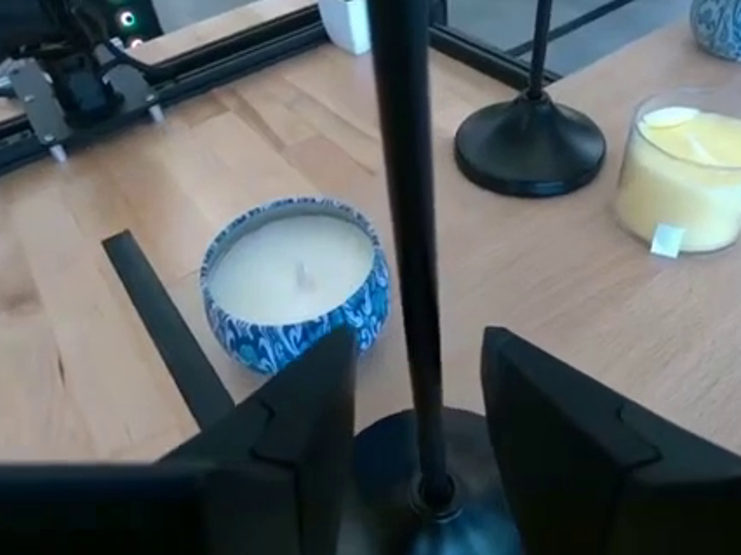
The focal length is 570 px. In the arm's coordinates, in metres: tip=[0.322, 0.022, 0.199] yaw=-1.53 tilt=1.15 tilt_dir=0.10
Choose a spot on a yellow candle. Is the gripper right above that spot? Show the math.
Yellow candle: at (696, 164)
Where the gripper would land: (439, 467)
Gap right in the image ≈ 0.095 m
Gap up in the image ≈ 0.091 m
Image right, in the arm's axes = (cos(yaw), sin(yaw)) = (cos(-1.53), sin(-1.53)) = (0.041, -0.999)
Image up, in the arm's axes = (-sin(yaw), cos(yaw)) = (0.999, 0.041)
Move = gap right × image right + gap up × image up = 0.095 × (0.041, -0.999) + 0.091 × (0.999, 0.041) = (0.095, -0.091) m
Target = tip + move = (0.322, 0.022) + (0.095, -0.091) = (0.417, -0.069) m
Distance to move = √(0.095² + (-0.091)²) = 0.132 m
Lined up (within 0.02 m)? 0.132 ≥ 0.02, so no
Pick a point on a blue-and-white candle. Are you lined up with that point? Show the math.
Blue-and-white candle: at (296, 275)
Where the gripper would land: (439, 467)
Gap right in the image ≈ -0.041 m
Gap up in the image ≈ 0.060 m
Image right, in the arm's axes = (cos(yaw), sin(yaw)) = (cos(-1.53), sin(-1.53)) = (0.041, -0.999)
Image up, in the arm's axes = (-sin(yaw), cos(yaw)) = (0.999, 0.041)
Move = gap right × image right + gap up × image up = -0.041 × (0.041, -0.999) + 0.060 × (0.999, 0.041) = (0.058, 0.043) m
Target = tip + move = (0.322, 0.022) + (0.058, 0.043) = (0.380, 0.065) m
Distance to move = √(0.058² + 0.043²) = 0.072 m
Lined up (within 0.02 m)? 0.072 ≥ 0.02, so no
